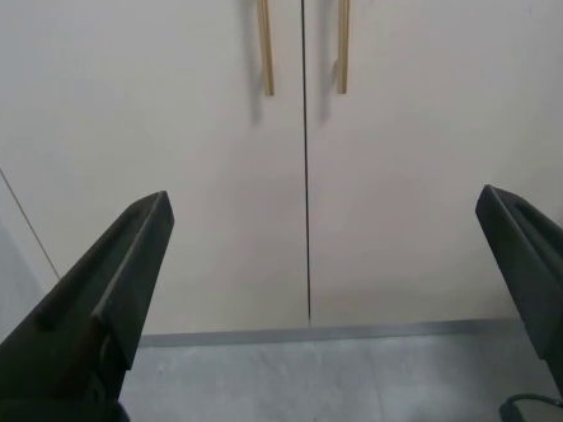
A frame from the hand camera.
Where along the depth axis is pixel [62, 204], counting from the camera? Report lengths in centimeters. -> roughly 58.6 cm
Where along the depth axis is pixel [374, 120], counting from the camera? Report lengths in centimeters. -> roughly 50.7 cm
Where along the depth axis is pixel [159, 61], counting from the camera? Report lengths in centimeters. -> roughly 46.5 cm
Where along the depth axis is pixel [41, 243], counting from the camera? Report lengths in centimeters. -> roughly 63.0 cm
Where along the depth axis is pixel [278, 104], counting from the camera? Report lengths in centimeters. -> roughly 49.6 cm
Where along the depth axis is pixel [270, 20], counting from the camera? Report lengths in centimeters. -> roughly 44.0 cm
